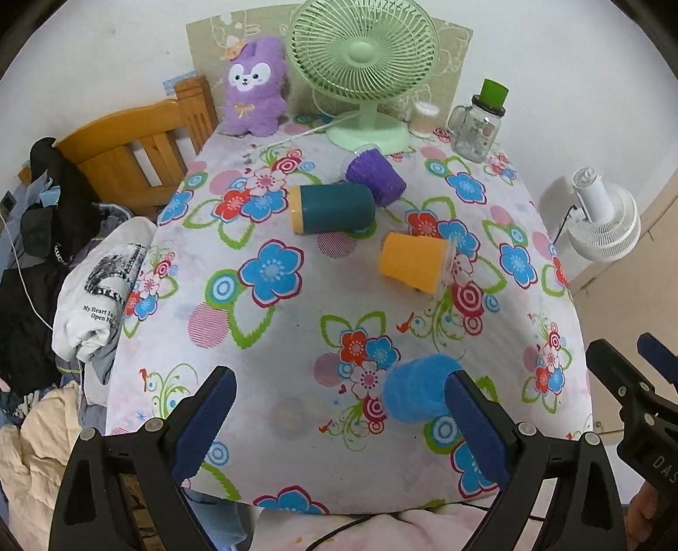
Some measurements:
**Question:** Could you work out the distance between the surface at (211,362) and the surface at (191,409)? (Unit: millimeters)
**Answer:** 229 millimeters

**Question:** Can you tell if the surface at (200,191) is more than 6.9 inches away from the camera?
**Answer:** Yes

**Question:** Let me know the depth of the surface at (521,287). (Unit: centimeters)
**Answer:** 34.1 centimeters

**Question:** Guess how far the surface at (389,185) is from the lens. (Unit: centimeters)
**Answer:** 36.0 centimeters

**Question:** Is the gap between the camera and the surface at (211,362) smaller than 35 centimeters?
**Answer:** Yes

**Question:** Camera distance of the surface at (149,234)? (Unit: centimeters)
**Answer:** 55.1 centimeters

